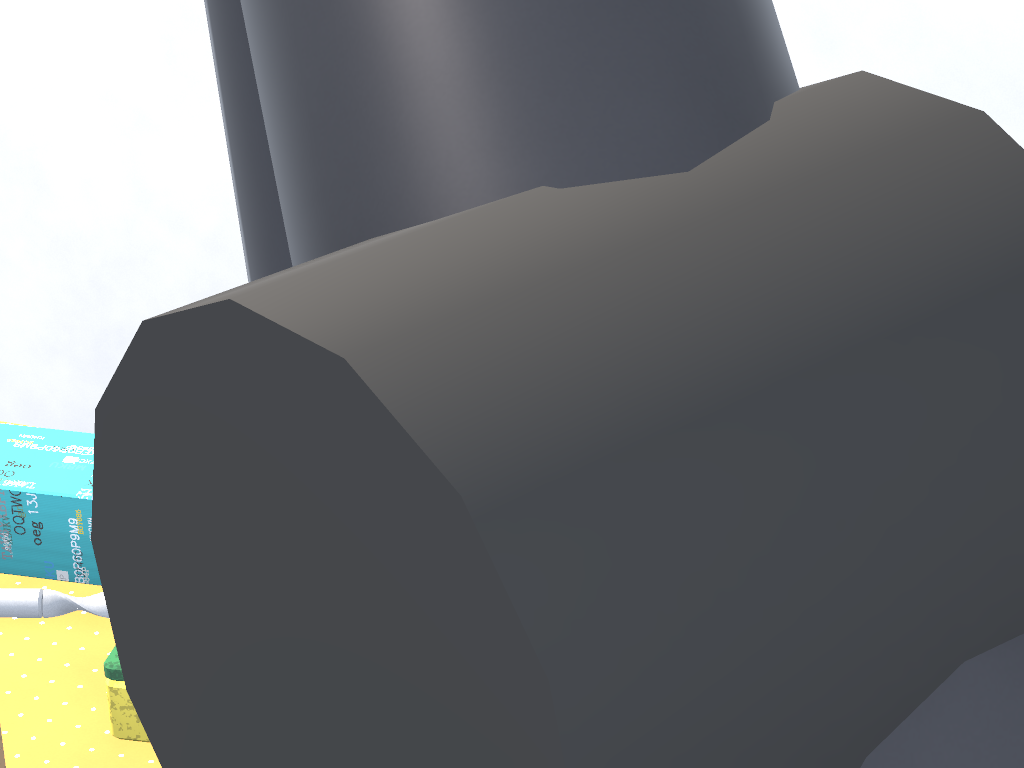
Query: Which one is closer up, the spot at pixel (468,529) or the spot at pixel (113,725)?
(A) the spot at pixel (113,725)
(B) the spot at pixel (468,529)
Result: (B)
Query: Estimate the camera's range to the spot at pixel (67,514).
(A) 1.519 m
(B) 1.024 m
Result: (B)
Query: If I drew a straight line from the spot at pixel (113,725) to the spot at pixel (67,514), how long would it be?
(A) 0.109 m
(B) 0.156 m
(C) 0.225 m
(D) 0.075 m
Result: (A)
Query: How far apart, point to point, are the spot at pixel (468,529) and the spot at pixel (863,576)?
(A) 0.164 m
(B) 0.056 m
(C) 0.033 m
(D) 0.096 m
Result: (B)
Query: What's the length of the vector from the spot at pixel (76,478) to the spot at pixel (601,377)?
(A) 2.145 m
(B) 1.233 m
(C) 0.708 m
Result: (C)
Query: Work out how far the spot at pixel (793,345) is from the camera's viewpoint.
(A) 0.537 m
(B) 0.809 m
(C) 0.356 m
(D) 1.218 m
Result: (C)
